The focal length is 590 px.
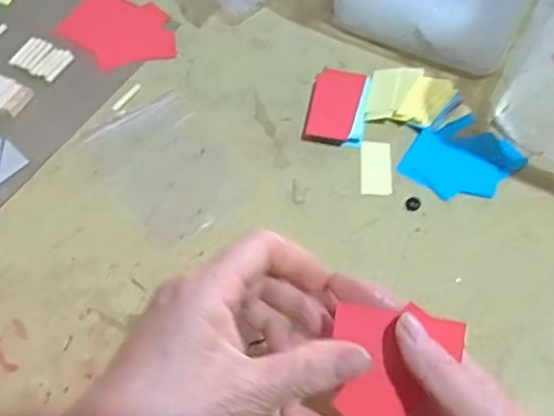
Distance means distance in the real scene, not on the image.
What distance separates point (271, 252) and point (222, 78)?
0.228 m

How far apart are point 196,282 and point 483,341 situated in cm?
19.3

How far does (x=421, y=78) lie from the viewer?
453mm

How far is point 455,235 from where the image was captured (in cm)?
39.0

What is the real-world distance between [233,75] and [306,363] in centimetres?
28.4

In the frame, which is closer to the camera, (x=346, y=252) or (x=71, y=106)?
(x=346, y=252)

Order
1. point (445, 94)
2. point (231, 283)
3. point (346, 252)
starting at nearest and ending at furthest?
point (231, 283) → point (346, 252) → point (445, 94)

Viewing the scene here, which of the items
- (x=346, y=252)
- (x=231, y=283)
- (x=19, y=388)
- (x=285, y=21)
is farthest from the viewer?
(x=285, y=21)

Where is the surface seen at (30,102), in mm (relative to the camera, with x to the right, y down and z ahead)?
(-186, -80, 450)

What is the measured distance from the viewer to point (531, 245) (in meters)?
0.387

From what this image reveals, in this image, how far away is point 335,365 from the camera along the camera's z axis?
24.7cm

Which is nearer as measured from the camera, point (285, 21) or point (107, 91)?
point (107, 91)

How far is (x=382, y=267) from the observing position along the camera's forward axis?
38.1cm

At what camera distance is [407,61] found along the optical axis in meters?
0.488

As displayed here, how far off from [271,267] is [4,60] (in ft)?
1.034

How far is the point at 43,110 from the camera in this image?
44.6cm

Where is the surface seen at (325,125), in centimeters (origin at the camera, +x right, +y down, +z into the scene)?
(3.6, -6.1, 43.6)

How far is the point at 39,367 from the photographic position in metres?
0.343

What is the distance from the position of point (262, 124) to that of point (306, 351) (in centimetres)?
23.0

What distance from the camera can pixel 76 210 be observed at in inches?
15.81

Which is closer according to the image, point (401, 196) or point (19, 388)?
point (19, 388)

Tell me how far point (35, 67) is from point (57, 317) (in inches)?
8.45

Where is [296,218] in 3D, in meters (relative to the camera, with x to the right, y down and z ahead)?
(0.013, 0.007, 0.399)
